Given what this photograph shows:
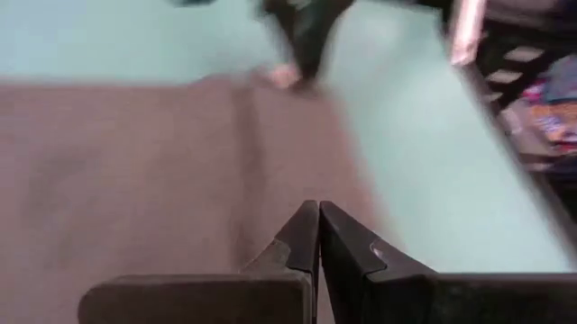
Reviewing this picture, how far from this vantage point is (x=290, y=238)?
0.074 meters

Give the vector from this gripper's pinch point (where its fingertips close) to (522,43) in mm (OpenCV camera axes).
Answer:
(321, -193, 303)

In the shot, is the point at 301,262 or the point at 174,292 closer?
the point at 174,292

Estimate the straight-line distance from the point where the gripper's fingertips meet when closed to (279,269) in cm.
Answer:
5.1

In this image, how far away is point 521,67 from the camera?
445 mm

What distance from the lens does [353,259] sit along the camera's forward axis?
0.211 feet

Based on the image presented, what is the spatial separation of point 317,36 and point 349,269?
189mm

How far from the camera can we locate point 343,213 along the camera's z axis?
3.68 inches

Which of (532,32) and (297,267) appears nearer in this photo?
(297,267)

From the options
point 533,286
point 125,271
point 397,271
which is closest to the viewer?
point 533,286

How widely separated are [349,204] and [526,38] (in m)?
0.408

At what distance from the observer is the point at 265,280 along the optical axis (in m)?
0.035

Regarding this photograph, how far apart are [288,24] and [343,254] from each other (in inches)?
7.13

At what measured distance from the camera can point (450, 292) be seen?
35 mm

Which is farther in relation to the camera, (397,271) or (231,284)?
(397,271)

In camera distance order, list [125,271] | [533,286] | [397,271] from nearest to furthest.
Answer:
[533,286]
[397,271]
[125,271]

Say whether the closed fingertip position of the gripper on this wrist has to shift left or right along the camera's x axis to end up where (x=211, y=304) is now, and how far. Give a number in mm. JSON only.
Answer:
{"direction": "left", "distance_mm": 20}

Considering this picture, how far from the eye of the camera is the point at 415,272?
5.6 centimetres

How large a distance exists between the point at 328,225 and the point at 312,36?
17.1 centimetres

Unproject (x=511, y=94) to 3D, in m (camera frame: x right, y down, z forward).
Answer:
(0.373, -0.120, 0.487)

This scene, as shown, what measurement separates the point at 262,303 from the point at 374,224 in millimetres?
181

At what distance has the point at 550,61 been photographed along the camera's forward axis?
0.434 metres

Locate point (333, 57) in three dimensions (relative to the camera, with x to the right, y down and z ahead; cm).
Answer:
(4.6, -11.7, 31.6)

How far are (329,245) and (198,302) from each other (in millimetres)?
54

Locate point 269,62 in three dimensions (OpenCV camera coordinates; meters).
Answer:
(-0.021, -0.098, 0.278)

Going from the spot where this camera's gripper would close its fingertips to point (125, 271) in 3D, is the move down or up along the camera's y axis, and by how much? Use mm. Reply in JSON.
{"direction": "down", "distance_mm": 38}

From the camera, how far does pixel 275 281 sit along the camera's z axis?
1.38 inches
